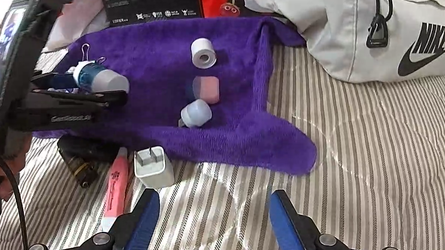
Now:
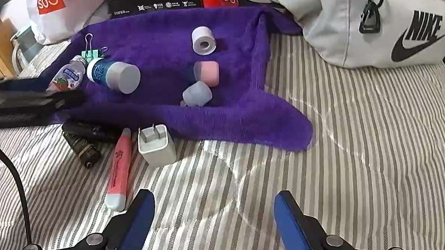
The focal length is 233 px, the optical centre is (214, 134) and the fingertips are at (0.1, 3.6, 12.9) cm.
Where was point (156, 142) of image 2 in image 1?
[153, 165]
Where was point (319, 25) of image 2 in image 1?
[324, 39]
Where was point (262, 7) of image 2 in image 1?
[264, 17]
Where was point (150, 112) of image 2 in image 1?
[147, 132]
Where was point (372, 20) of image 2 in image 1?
[379, 33]
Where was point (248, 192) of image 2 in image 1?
[249, 218]
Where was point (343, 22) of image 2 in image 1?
[350, 35]
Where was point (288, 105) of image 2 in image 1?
[291, 126]
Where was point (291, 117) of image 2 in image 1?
[294, 140]
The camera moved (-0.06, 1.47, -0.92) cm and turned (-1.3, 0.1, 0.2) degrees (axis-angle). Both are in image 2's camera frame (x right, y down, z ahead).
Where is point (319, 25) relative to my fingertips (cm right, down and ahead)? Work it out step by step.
Match in image 1: (324, 39)
Lens distortion: too large to triangulate
Depth by eye ~ 23.2 cm
Right of the camera ~ 12.3 cm
Down from the camera ~ -12.8 cm
Offset = (right, down, depth) - fingertips = (12.3, -12.8, 23.2) - (0.1, 3.6, 12.9) = (12.2, -16.4, 10.3) cm
Between the fingers? no
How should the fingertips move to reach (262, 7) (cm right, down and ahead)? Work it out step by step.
Match in image 1: (264, 17)
Lens distortion: too large to triangulate
Depth by eye ~ 27.4 cm
Right of the camera ~ 6.4 cm
Down from the camera ~ -17.1 cm
Offset = (right, down, depth) - fingertips = (6.4, -17.1, 27.4) - (0.1, 3.6, 12.9) = (6.3, -20.7, 14.5) cm
Between the fingers? no
